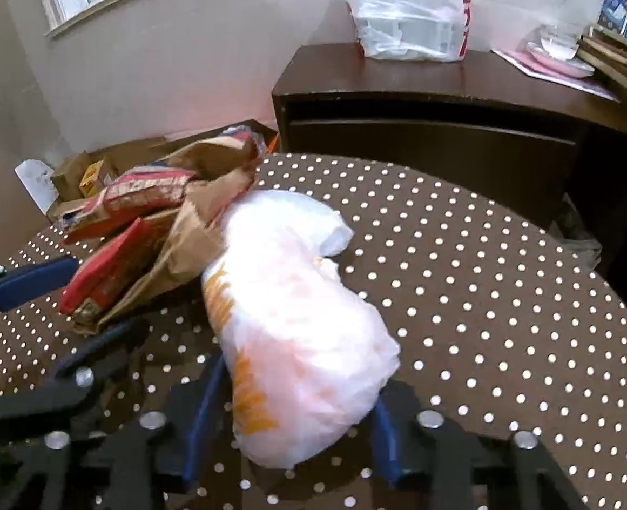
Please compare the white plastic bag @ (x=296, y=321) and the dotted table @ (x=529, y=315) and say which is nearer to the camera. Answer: The white plastic bag.
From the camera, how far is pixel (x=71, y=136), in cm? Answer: 102.8 centimetres.
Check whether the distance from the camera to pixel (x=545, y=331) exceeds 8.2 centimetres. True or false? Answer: True.
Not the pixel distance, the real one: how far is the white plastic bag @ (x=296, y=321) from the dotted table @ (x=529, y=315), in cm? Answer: 11.1 centimetres.
